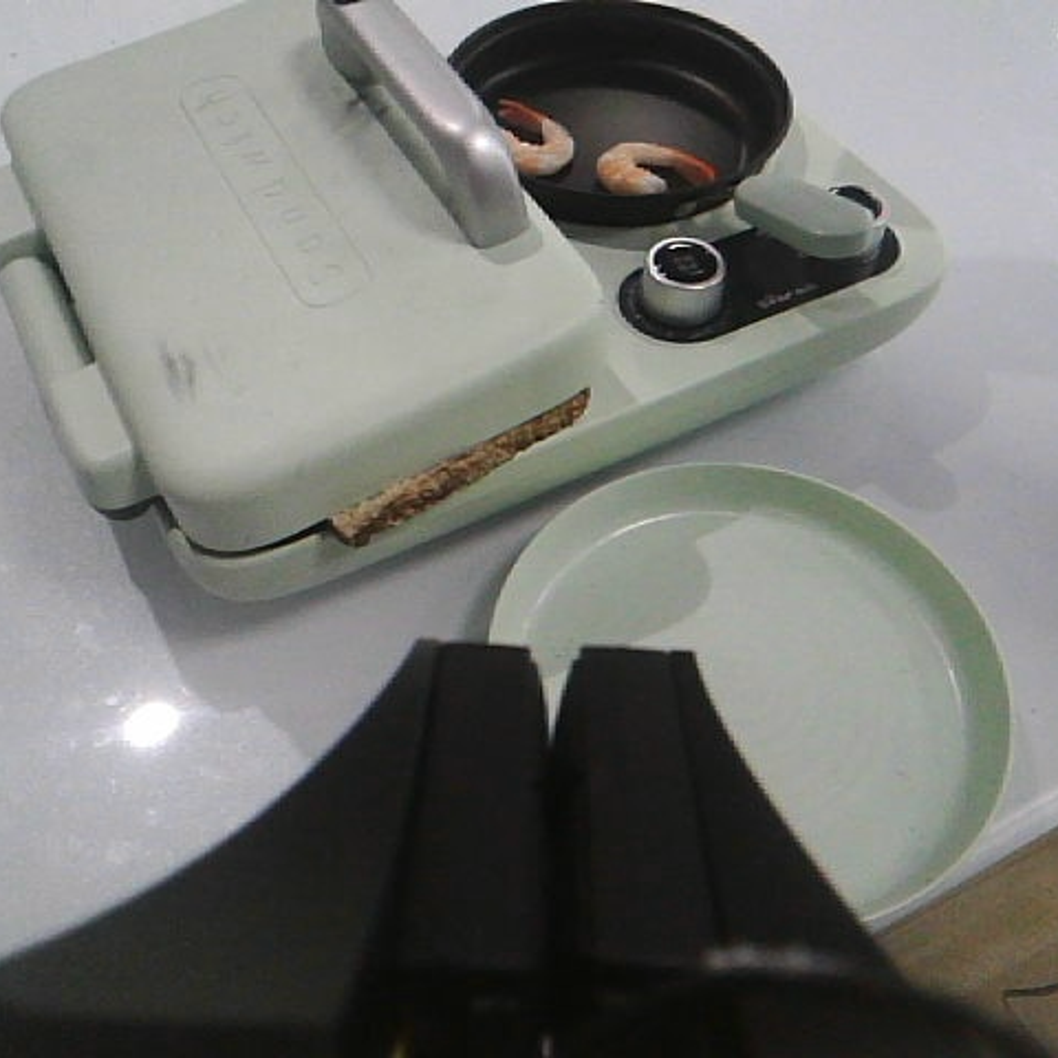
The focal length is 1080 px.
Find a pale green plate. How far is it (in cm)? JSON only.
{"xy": [847, 651], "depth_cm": 40.7}
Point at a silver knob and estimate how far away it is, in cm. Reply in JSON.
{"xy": [684, 270], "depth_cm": 43.3}
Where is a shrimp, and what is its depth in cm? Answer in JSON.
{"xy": [627, 175], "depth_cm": 49.4}
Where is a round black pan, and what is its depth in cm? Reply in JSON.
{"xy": [622, 71], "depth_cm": 56.3}
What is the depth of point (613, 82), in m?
0.560
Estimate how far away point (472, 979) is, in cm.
6.8
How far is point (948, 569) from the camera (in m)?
0.411
